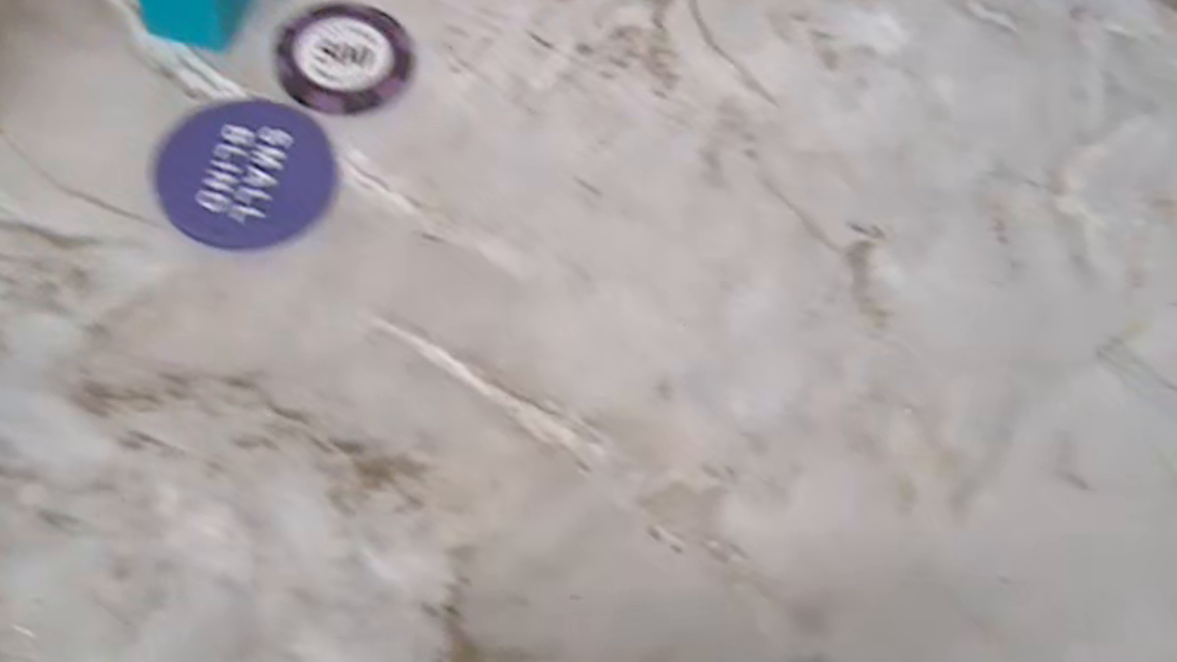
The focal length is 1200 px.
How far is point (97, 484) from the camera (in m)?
0.279
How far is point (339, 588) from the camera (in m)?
0.273
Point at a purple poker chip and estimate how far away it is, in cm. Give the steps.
Position in the image: (250, 171)
Edge pixels: (155, 174), (335, 174)
Apparent size = 335 - 155 = 180 px
Real size: about 4.7 cm
Distance from the camera = focal length * real size / apparent size = 1200 * 4.7 / 180 = 31.3 cm
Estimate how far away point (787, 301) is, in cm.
32.2
